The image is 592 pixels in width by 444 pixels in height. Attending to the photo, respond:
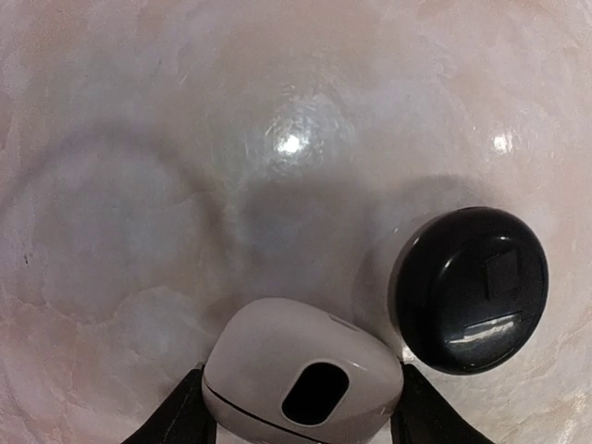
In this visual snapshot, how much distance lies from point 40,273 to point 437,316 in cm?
13.3

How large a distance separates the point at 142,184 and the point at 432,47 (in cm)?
10.0

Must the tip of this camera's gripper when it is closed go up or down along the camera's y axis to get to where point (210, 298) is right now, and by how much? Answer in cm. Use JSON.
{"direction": "up", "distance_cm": 2.8}

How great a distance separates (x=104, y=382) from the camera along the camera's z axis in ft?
0.323

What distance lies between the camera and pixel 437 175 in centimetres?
9.1

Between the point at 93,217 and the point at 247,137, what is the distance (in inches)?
2.24

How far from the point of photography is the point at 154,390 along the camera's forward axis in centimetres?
9.8

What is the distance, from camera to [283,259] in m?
0.093

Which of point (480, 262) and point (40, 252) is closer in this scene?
point (480, 262)

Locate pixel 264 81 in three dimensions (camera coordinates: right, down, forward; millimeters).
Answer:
(-10, -41, 89)

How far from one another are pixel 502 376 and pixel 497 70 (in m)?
0.110

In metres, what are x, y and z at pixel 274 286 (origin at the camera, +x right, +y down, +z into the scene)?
(-0.007, 0.019, 0.094)

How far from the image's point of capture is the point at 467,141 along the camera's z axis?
0.090 meters

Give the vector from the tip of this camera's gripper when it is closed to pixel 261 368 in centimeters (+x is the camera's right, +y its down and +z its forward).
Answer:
(-1.0, -1.5, -2.1)

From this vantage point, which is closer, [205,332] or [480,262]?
[480,262]

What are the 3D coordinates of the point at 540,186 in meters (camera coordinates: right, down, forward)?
(0.084, -0.012, 0.091)

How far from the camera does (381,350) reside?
81 millimetres

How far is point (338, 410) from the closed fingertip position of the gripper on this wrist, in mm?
25

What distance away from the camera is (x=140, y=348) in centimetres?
9.7

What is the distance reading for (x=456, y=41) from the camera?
8.7cm

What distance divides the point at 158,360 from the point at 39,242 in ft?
0.203

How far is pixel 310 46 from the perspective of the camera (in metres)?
0.088

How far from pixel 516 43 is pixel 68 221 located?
0.169 metres

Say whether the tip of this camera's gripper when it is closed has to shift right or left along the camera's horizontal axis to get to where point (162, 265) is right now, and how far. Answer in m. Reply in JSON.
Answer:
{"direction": "left", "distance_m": 0.042}
